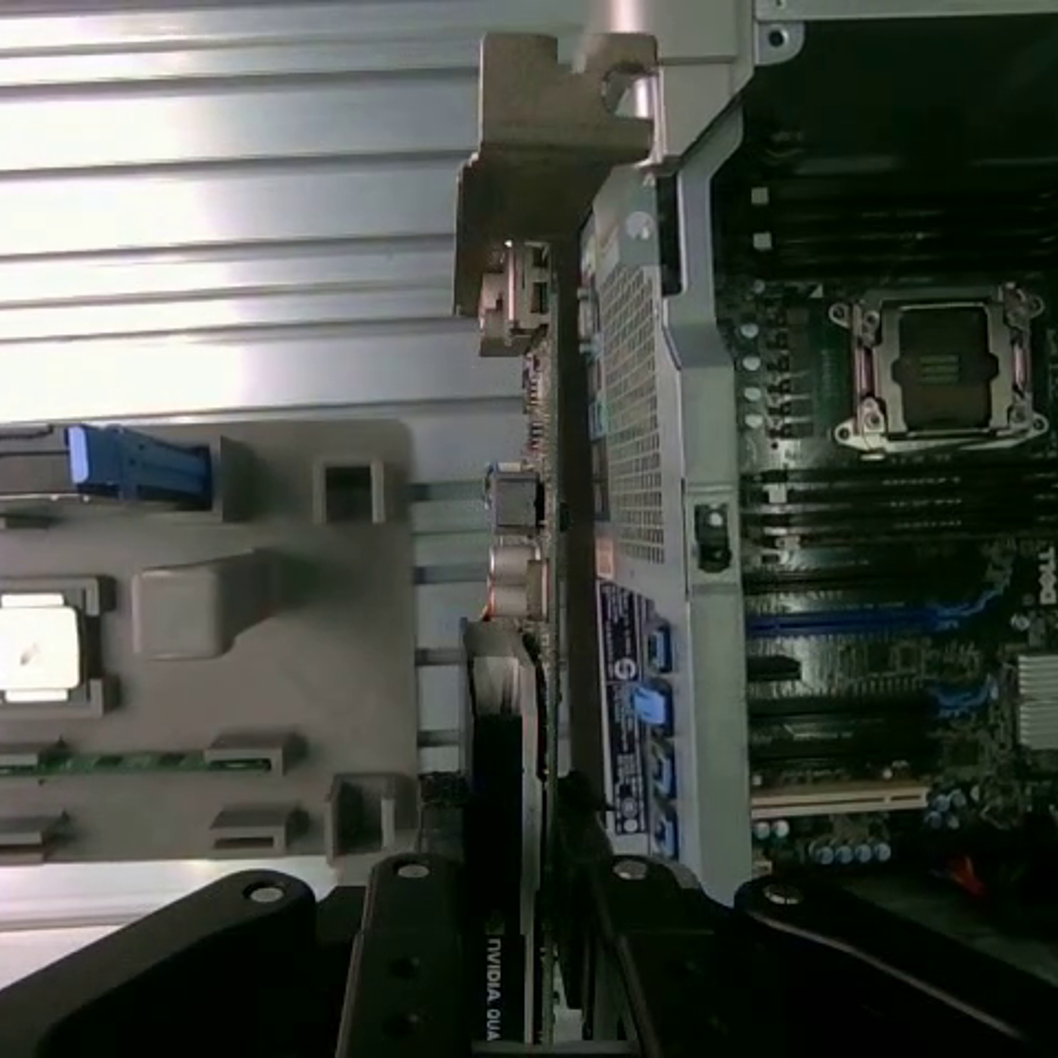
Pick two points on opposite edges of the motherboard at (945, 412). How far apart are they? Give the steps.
Actual size ≈ 31.0 cm
Edge pixels: (945, 175), (945, 840)
Size in pixels = 840 - 175 = 665 px
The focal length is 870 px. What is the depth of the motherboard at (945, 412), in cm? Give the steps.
Depth = focal length · actual size / size in pixels = 870 · 31.0 / 665 = 40.6 cm
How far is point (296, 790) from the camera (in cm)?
41.5
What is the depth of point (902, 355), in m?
0.40
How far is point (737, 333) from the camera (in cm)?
40.1
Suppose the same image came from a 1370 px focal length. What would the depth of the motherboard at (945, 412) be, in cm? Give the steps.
Depth = focal length · actual size / size in pixels = 1370 · 31.0 / 665 = 63.9 cm
